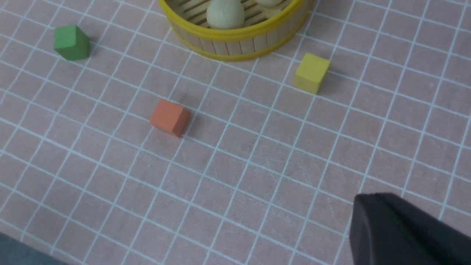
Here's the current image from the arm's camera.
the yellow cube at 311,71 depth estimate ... 0.429 meters
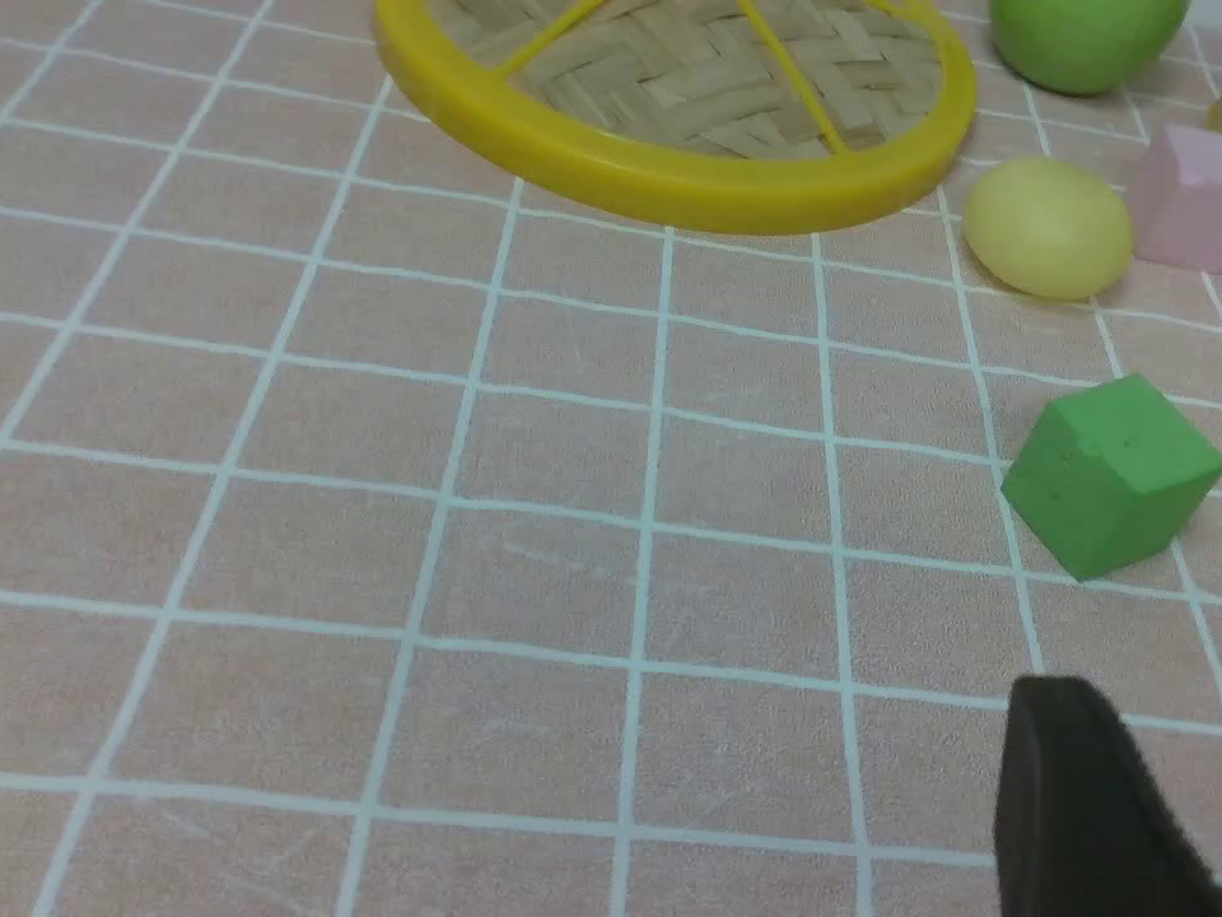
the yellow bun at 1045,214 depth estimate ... 0.348 meters
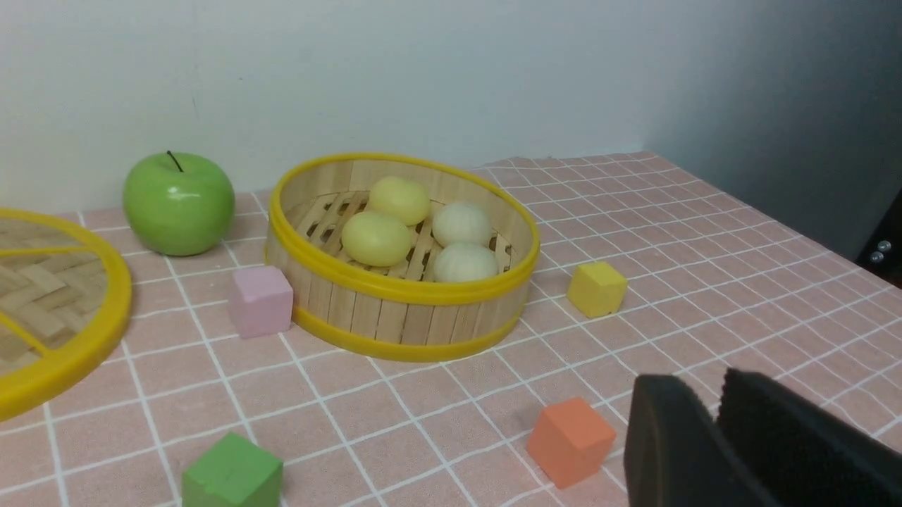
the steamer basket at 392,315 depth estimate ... 0.434 meters
